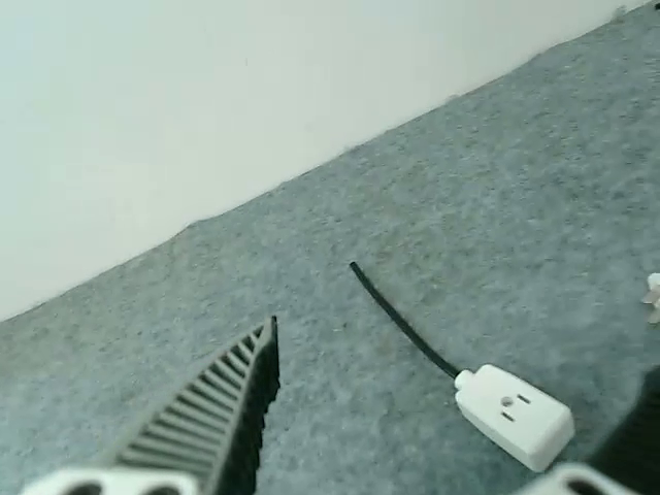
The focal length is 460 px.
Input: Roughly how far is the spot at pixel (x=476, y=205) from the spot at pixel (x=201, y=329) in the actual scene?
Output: 0.242m
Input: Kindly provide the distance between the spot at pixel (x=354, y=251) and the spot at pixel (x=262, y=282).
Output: 0.083m
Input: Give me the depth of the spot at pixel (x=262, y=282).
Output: 0.396m
